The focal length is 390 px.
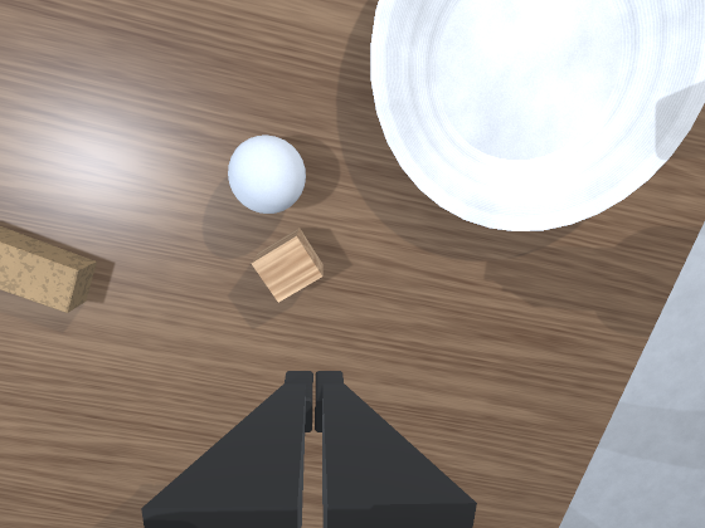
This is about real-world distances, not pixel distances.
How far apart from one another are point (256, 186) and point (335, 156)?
61mm

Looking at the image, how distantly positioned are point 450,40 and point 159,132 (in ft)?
0.575

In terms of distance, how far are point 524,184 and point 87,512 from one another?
39.9 centimetres

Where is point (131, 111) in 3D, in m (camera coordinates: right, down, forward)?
(-0.129, -0.089, 0.224)

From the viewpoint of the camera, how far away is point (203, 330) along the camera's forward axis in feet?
0.866

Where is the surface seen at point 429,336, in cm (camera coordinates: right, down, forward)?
(5.4, 5.0, 27.7)

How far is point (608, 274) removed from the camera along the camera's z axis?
0.273m

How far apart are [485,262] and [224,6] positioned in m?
0.217

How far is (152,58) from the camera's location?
217 millimetres

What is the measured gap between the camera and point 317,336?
10.67 inches

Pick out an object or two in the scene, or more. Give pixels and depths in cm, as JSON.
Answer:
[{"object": "ball", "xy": [266, 174], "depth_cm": 19.8}, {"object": "block", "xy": [288, 265], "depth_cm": 22.8}, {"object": "box", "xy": [20, 265], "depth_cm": 22.2}, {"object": "plate", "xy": [541, 81], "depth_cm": 23.2}]

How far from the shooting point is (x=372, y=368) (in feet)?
0.922

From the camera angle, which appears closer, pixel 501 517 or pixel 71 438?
pixel 71 438

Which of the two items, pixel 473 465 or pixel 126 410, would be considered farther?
pixel 473 465

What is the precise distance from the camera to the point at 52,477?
288 mm

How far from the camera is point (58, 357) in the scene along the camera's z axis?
26.2cm

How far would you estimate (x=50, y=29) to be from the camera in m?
0.210
